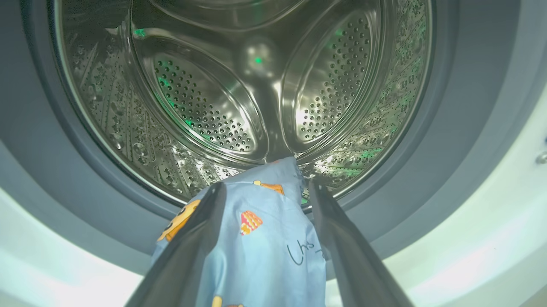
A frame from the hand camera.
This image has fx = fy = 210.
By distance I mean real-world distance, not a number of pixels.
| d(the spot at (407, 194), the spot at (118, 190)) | 0.236 m |
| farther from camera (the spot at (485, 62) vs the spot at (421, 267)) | the spot at (421, 267) |
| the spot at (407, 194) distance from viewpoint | 0.154 m |
